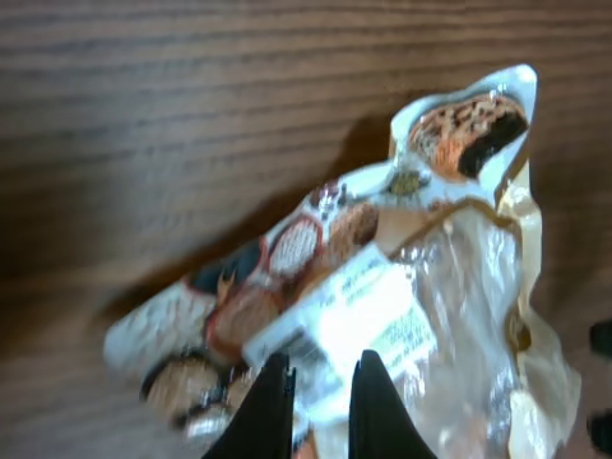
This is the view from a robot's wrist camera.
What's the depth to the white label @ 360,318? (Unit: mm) about 118 millimetres
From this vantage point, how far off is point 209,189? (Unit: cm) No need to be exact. about 12 centimetres
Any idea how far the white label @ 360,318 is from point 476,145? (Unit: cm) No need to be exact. about 7 centimetres
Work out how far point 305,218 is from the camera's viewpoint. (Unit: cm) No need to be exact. about 12 centimetres
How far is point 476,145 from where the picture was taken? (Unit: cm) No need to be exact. about 14 centimetres
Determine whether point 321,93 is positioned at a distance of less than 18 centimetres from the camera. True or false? true
